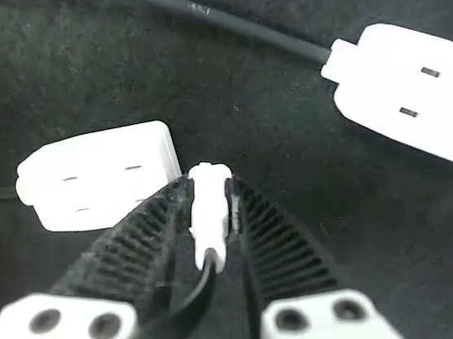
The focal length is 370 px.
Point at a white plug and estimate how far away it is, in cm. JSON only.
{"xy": [209, 215], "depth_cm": 11.7}
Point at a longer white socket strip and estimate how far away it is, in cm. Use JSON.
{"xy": [421, 92], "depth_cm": 9.6}
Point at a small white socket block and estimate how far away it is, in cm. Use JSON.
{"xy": [96, 174], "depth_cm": 12.4}
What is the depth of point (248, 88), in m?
0.120
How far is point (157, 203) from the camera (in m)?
0.112
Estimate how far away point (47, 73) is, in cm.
12.3
